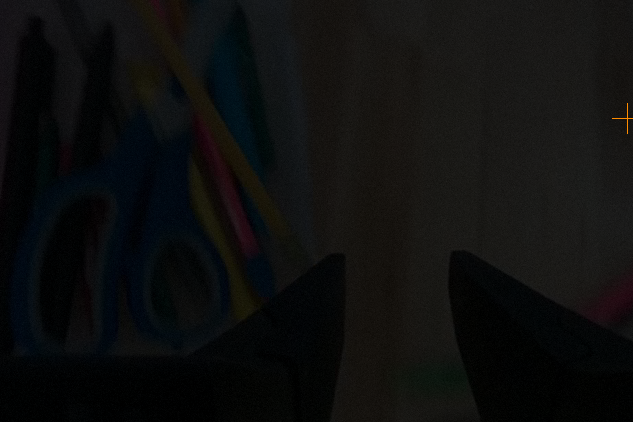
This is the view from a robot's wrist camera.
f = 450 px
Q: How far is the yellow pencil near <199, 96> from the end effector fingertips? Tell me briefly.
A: 130 mm from the fingertips.
